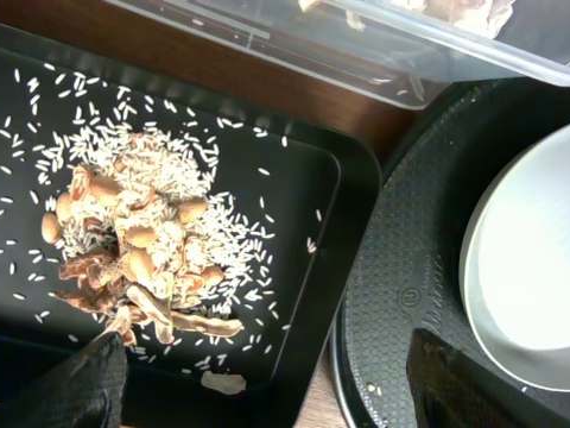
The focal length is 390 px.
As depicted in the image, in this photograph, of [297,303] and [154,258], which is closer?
[154,258]

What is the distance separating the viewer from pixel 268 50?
217 millimetres

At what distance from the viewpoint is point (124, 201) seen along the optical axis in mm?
211

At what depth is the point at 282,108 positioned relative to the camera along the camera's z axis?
0.748 ft

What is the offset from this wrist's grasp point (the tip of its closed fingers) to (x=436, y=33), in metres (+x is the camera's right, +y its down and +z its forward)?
(0.056, -0.095, 0.037)

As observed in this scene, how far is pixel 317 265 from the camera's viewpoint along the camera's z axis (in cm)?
24.6

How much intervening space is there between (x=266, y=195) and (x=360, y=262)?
7.5 cm

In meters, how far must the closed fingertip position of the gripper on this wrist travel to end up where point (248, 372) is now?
0.18

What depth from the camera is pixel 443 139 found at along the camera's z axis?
0.793 feet

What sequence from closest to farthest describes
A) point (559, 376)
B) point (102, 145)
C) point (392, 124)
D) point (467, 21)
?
point (467, 21) → point (102, 145) → point (392, 124) → point (559, 376)

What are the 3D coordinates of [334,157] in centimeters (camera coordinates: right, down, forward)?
(3.0, -3.4, 23.5)

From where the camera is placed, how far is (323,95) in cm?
23.0

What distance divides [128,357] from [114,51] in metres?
0.19

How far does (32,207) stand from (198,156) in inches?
3.96

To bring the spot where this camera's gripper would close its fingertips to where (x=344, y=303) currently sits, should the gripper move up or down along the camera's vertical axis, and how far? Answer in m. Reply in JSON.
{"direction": "down", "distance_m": 0.025}

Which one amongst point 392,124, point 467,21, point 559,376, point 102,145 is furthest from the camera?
point 559,376

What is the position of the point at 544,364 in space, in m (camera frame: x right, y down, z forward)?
(0.193, 0.112, 0.291)

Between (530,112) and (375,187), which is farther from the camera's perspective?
(530,112)

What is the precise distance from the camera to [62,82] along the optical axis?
0.674 ft

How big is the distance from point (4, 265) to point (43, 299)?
0.03 meters

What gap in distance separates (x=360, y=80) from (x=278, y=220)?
96mm

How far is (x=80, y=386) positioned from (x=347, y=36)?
20.8 cm

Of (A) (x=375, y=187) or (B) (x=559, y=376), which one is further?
(B) (x=559, y=376)

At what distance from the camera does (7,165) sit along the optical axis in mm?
210

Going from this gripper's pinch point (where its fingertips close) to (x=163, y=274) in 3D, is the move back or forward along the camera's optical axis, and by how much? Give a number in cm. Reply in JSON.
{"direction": "forward", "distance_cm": 12.6}

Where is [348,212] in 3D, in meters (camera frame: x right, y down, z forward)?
(0.037, -0.001, 0.231)

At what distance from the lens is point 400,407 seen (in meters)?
0.28
